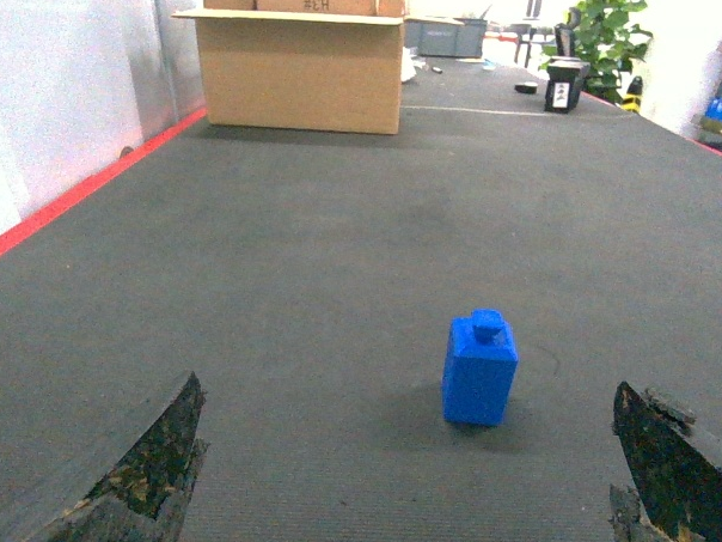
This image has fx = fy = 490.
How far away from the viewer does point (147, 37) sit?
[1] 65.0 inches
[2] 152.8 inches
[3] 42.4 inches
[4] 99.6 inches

3

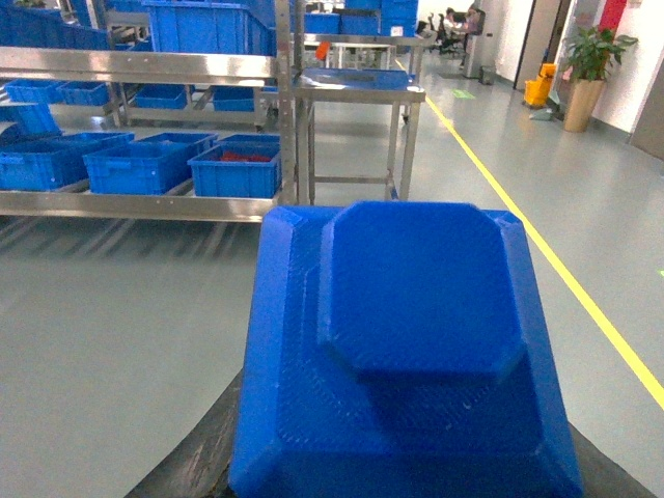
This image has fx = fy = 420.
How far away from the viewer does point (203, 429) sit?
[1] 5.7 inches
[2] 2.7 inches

2

